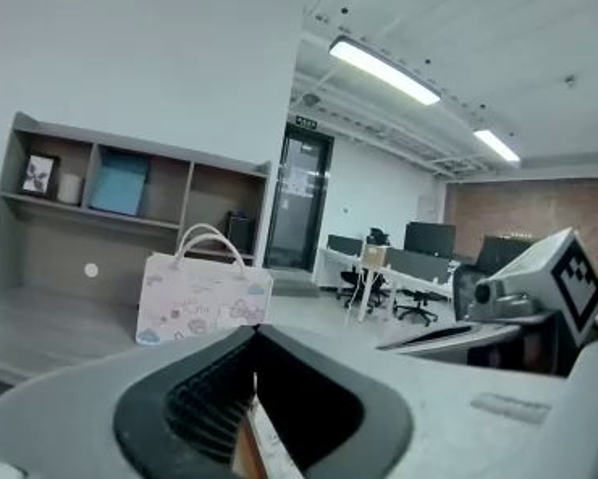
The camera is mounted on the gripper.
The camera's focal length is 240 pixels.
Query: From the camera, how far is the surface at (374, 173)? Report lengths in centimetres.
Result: approx. 454.8 centimetres
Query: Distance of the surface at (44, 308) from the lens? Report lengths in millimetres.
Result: approx. 517 millimetres
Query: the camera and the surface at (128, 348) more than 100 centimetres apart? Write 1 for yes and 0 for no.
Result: 0
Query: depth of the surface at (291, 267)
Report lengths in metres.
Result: approx. 4.205 metres
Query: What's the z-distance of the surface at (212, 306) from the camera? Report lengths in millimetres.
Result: approx. 640 millimetres
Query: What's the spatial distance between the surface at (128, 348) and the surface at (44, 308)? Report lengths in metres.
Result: approx. 0.346 metres
